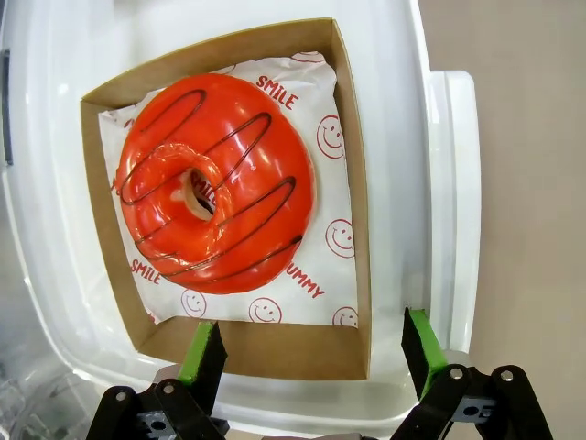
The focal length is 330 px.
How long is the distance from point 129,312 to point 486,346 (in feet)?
0.644

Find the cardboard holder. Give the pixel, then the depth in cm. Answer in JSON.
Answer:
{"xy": [352, 183], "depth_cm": 13.0}

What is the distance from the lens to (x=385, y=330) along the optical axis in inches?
6.15

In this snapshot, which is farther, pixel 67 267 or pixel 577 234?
pixel 67 267

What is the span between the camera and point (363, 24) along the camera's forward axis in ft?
0.392

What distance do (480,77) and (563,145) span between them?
51 millimetres

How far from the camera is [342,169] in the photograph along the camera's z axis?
0.134m

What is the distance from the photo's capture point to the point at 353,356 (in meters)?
0.144

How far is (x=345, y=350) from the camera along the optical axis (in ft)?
0.483

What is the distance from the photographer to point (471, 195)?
10.9 cm

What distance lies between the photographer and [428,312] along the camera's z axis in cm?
13.1

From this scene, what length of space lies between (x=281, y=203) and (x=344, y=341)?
0.077 meters

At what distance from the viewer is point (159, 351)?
0.167 m

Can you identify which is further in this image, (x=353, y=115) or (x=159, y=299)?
(x=159, y=299)

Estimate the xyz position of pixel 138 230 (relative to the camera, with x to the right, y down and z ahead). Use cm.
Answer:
(-6.8, 0.2, 13.7)

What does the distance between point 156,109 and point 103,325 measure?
0.186m

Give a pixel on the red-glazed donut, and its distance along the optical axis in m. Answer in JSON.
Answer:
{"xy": [215, 183], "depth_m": 0.119}

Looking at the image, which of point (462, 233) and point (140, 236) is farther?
point (140, 236)

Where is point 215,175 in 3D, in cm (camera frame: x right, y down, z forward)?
(-2.8, -1.8, 11.8)
